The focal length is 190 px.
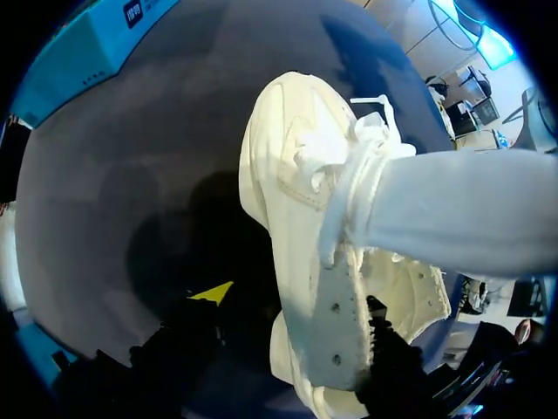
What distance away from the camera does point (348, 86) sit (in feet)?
0.63

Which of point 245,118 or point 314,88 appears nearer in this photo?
point 314,88

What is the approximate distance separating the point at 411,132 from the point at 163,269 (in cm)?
36.2

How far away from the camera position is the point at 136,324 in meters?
0.12

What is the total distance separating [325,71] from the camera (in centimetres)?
18.7

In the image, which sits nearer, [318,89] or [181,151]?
[318,89]

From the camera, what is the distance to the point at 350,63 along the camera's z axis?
0.20 metres

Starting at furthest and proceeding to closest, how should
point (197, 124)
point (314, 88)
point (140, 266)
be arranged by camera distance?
1. point (197, 124)
2. point (140, 266)
3. point (314, 88)

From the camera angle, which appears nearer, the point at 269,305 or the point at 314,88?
the point at 314,88

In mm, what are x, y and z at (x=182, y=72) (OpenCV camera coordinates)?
(-111, -165, 147)

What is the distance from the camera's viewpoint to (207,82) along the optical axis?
0.15 meters

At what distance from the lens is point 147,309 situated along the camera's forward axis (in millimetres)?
121

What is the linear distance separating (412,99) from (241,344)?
459 mm

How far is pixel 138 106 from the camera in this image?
13.3 centimetres

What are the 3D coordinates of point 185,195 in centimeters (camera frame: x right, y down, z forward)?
(-7.7, -1.5, 14.0)

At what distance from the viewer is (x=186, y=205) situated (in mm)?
140

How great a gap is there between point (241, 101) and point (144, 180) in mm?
120

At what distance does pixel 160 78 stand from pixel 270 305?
0.895 feet

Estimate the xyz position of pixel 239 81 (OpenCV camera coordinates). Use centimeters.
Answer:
(-4.1, -14.4, 16.0)

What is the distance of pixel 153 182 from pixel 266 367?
20.6cm

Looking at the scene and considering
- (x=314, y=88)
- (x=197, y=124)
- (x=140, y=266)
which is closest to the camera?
(x=314, y=88)

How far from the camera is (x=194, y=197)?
142 mm
